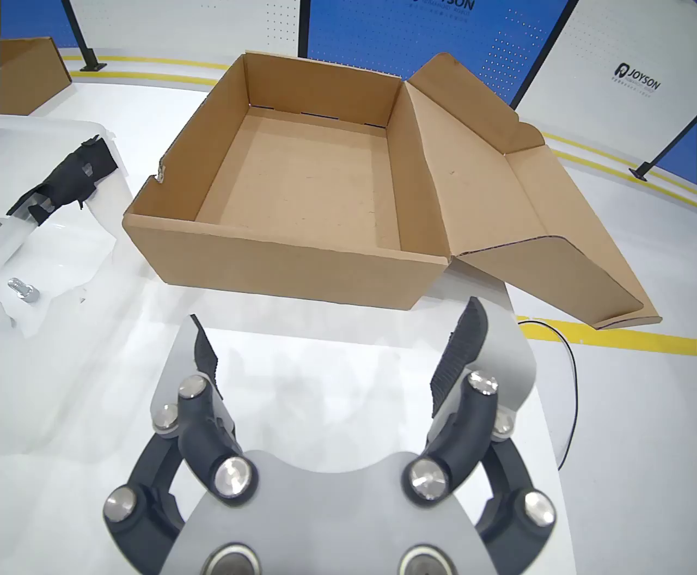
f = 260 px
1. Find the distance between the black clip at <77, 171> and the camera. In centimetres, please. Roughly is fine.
13 centimetres
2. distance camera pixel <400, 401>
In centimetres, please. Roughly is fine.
19 centimetres
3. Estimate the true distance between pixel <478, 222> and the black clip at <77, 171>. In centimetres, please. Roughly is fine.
27 centimetres
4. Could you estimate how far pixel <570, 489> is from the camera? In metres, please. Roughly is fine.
0.82 metres
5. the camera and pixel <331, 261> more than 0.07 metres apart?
Yes
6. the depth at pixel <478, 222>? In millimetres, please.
225 millimetres
